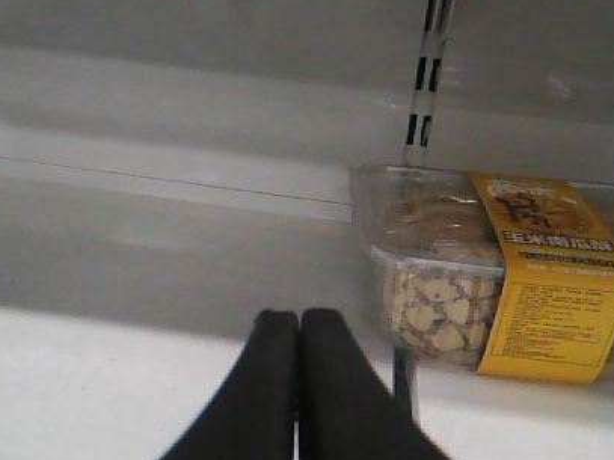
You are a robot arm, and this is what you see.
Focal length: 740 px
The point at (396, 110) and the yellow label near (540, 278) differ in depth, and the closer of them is the yellow label near (540, 278).
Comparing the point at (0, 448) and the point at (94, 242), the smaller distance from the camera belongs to the point at (0, 448).
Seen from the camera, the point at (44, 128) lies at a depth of 67.3 centimetres.
